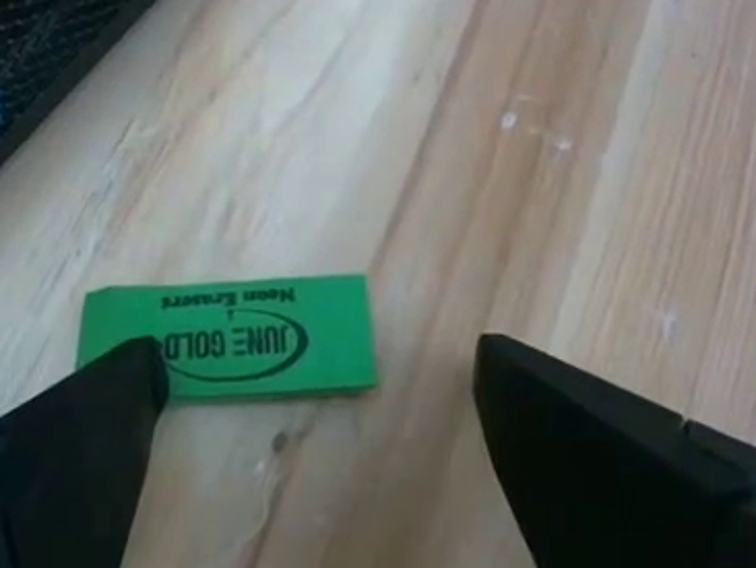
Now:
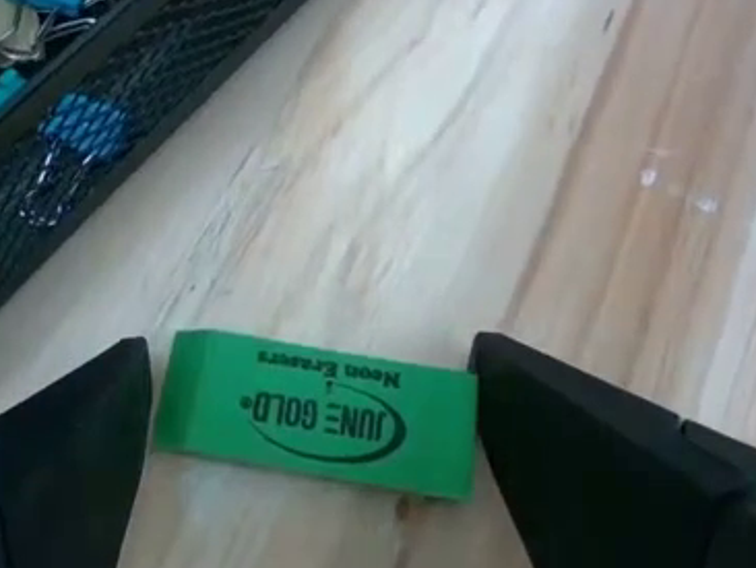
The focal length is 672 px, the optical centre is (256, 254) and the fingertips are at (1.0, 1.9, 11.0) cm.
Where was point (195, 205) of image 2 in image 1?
[78, 177]
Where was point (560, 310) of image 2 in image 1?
[426, 247]
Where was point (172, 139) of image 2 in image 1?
[54, 116]
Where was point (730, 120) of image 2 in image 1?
[584, 64]
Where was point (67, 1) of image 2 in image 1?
out of view
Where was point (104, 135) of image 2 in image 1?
out of view
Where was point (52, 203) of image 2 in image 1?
out of view
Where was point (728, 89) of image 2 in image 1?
[583, 35]
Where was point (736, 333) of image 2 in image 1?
[588, 259]
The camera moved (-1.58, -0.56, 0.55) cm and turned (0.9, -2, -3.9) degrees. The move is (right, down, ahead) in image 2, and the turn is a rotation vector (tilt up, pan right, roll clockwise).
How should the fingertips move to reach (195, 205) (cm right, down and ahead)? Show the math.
Same point in image 1: (78, 177)
Lens distortion: small
With the camera's turn undone = (78, 177) rotated by (-0.9, 2, 3.9) degrees = (108, 177)
Disparity in x = 108 - 195 = -87 px
Pixels from centre = 108 - 256 = -148 px
Depth = (focal length · move right - pixels from centre · move ahead) / disparity = (672 · (-1.58) - (-148) · 0.55) / (-87) = (-1061.76 - (-81.4)) / (-87) = -980.36 / (-87) = 11.3 cm
Right of the camera = (x - centre x) · depth / focal length = (195 - 256) · 11.3 / 672 = -1.0 cm
Down from the camera = (y - centre y) · depth / focal length = (205 - 254) · 11.3 / 672 = -0.8 cm
Offset = (right, down, depth) - fingertips = (-1.0, -0.8, 11.3) - (1.0, 1.9, 11.0) = (-2.0, -2.7, 0.3) cm
Between the fingers? no
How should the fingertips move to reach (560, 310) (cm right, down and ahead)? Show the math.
Same point in image 1: (426, 247)
Lens distortion: small
With the camera's turn undone = (426, 247) rotated by (-0.9, 2, 3.9) degrees = (451, 270)
Disparity in x = 451 - 560 = -109 px
Pixels from centre = 451 - 256 = 195 px
Depth = (focal length · move right - pixels from centre · move ahead) / disparity = (672 · (-1.58) - 195 · 0.55) / (-109) = (-1061.76 - 107.25) / (-109) = -1169.01 / (-109) = 10.7 cm
Right of the camera = (x - centre x) · depth / focal length = (560 - 256) · 10.7 / 672 = 4.8 cm
Down from the camera = (y - centre y) · depth / focal length = (310 - 254) · 10.7 / 672 = 0.9 cm
Offset = (right, down, depth) - fingertips = (4.8, 0.9, 10.7) - (1.0, 1.9, 11.0) = (3.8, -1.0, -0.3) cm
Between the fingers? maybe
